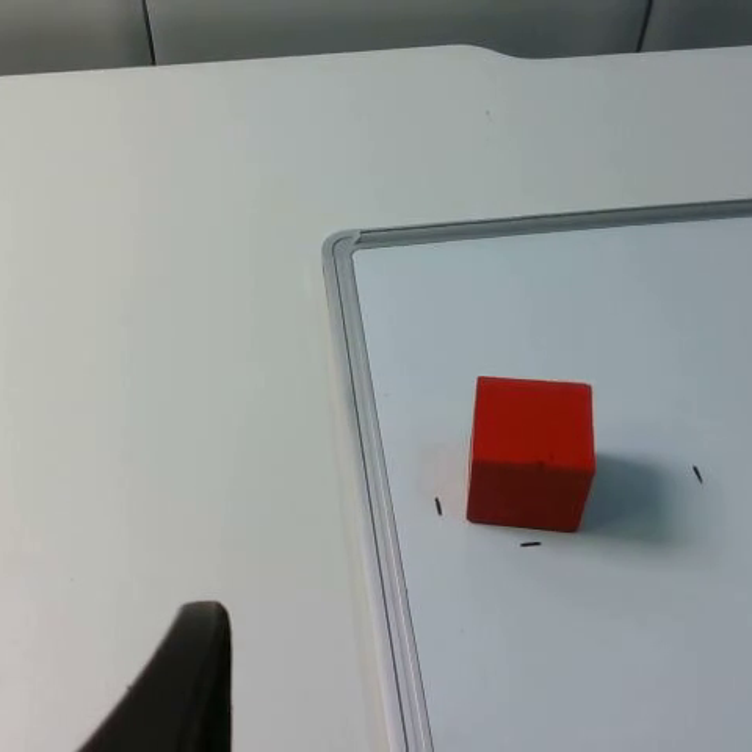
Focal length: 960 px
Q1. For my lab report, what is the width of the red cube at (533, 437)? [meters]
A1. 0.050

